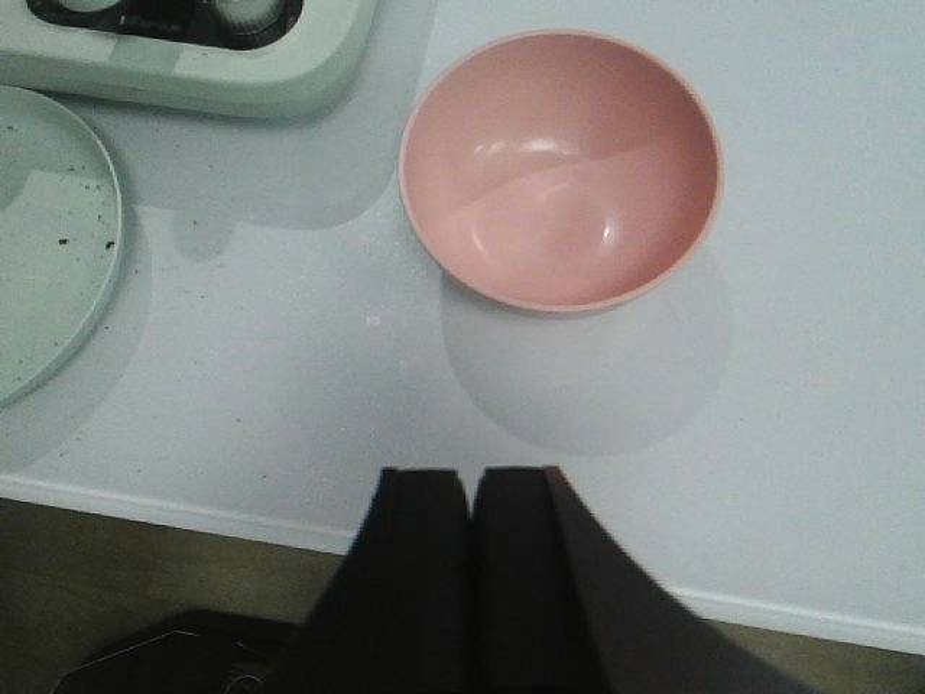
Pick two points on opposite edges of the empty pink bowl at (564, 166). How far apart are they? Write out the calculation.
Physical size ≈ 13.6 cm
Edges: (401, 177), (718, 164)
Size in the image = √((718 - 401)² + (177 - 164)²) = 317 px
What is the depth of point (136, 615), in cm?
106.0
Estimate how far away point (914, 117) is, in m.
0.37
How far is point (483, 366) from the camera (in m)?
0.33
